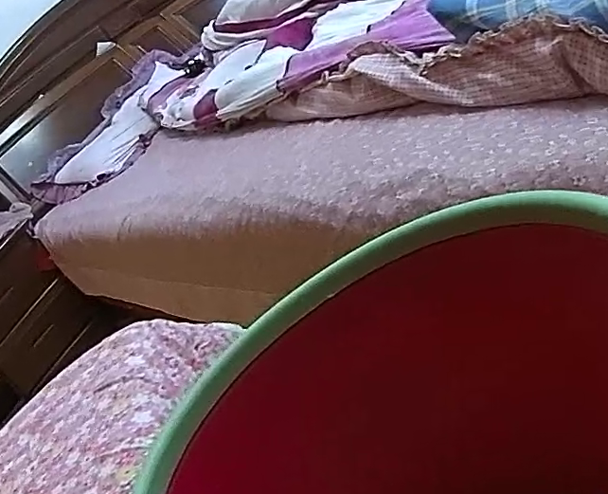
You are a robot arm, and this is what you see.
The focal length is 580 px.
Question: Along the viewing direction, how far away is point column 558, row 204?
Answer: 22 centimetres

Question: Along the viewing direction, how far away is point column 173, row 473?
Answer: 24 centimetres

Question: Along the viewing direction, how far away is point column 393, row 331?
Answer: 29 centimetres

Question: Along the viewing direction, how far away is point column 176, row 176?
Answer: 121 centimetres

Question: Along the viewing direction, how far away is point column 327, row 68?
Answer: 87 centimetres

Question: Along the viewing direction, how far away is point column 66, row 91?
Answer: 212 centimetres

